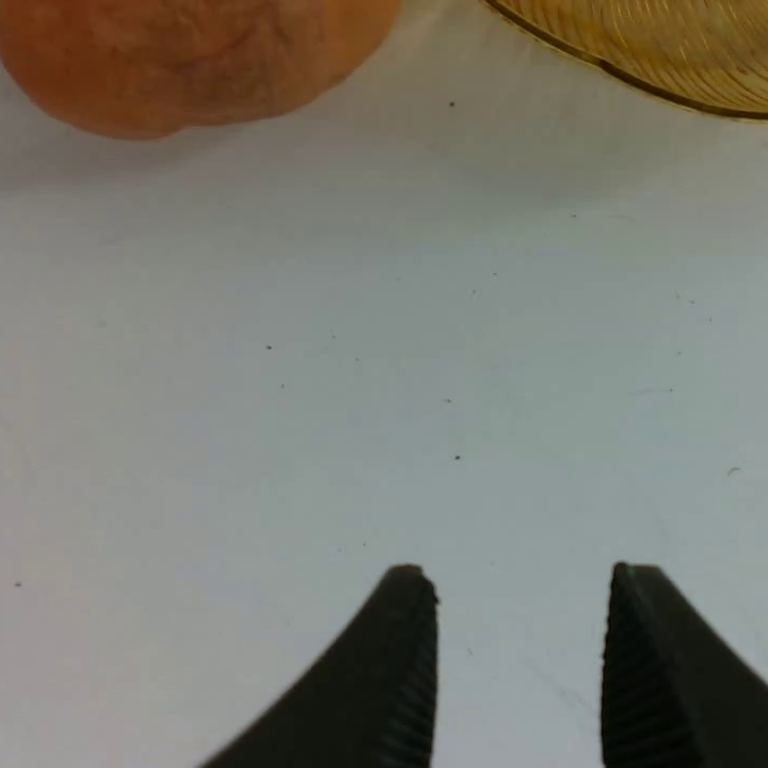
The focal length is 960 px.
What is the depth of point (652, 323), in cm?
29.4
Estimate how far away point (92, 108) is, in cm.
21.8
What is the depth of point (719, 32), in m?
0.289
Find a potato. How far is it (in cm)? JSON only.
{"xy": [189, 53], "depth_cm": 21.0}
